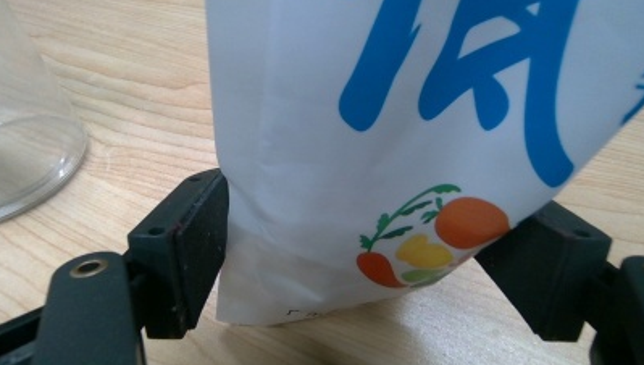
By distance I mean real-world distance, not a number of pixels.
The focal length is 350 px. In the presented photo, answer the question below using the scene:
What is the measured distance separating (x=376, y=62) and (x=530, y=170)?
1.13 inches

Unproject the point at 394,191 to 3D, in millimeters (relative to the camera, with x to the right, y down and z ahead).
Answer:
(13, 2, 61)

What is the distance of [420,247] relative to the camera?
69 mm

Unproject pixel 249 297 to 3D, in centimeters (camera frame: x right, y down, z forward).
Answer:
(-1.9, 3.1, 9.3)

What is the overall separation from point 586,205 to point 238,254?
16.2 cm

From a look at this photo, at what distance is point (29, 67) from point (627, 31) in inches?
7.13

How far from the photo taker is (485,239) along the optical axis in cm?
6.6

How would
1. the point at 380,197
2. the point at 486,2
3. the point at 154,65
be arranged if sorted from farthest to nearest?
the point at 154,65, the point at 380,197, the point at 486,2

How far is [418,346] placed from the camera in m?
0.119

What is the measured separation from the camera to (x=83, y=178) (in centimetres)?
16.2

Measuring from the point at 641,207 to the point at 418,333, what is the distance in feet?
0.424

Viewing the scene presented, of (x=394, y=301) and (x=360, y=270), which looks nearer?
(x=360, y=270)

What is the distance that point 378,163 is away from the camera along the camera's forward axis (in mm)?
58

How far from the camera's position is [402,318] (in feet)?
0.411

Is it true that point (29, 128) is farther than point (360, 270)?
Yes

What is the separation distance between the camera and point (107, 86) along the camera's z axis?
20.8cm

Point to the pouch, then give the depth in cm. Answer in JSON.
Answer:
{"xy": [399, 147], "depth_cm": 5.5}

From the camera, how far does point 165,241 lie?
0.203 ft
